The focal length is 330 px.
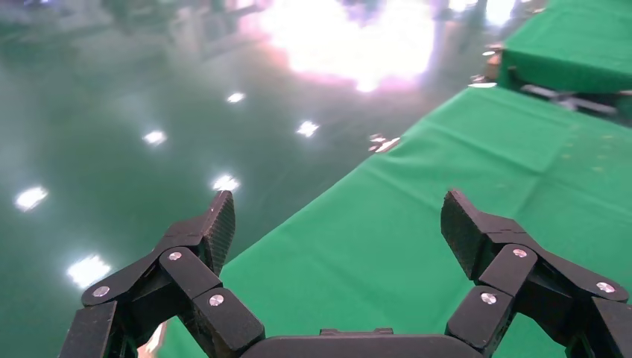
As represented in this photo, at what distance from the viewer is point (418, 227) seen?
0.656 m

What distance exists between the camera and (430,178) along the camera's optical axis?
0.752 metres

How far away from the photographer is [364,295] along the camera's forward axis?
0.553 metres

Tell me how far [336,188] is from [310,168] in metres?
0.083

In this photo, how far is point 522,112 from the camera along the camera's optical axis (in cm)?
96.2

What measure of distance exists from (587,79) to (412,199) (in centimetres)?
115.0

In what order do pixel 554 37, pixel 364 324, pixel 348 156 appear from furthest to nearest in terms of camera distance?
1. pixel 554 37
2. pixel 348 156
3. pixel 364 324

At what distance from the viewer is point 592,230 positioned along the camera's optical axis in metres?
0.659

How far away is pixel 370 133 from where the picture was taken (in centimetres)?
86.2

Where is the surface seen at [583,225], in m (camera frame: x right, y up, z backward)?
(0.554, -0.089, -0.668)

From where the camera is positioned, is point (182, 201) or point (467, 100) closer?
point (182, 201)

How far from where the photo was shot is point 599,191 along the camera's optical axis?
2.427 ft

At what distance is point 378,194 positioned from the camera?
28.10 inches

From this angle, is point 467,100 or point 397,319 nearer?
point 397,319

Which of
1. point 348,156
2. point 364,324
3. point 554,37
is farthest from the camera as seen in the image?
point 554,37

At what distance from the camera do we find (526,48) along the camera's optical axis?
1378mm

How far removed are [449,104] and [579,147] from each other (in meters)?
0.353

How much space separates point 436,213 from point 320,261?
27.1cm

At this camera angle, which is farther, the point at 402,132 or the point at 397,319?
the point at 402,132

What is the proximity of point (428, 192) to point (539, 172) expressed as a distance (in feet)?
0.977

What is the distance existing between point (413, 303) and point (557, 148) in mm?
636

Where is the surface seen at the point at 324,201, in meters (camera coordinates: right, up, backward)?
(0.017, -0.038, -0.694)

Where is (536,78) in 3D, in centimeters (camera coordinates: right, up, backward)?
(95.5, 45.3, -139.4)
